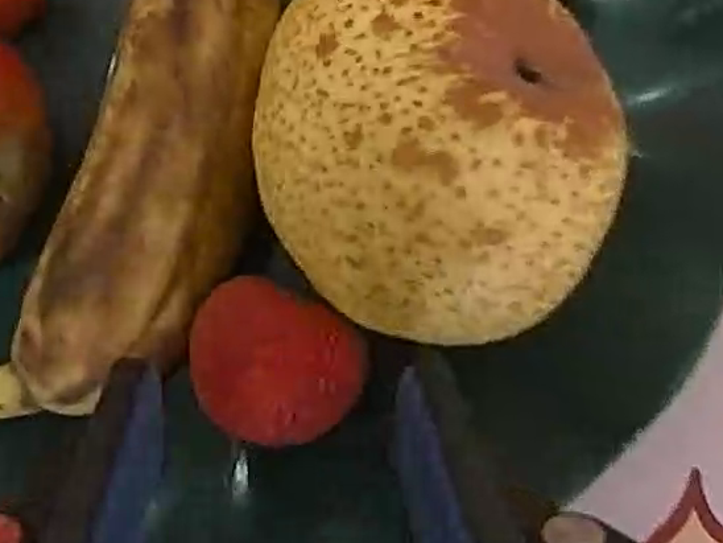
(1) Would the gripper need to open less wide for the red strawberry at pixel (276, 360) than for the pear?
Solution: yes
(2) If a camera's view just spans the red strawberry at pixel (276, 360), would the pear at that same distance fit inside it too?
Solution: no
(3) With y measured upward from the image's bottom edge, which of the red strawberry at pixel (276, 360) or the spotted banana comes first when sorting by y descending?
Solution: the spotted banana
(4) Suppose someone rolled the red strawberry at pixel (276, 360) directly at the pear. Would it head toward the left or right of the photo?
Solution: right
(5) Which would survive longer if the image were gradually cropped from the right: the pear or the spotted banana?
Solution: the spotted banana
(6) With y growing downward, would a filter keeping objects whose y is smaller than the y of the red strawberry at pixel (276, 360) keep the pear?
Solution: yes
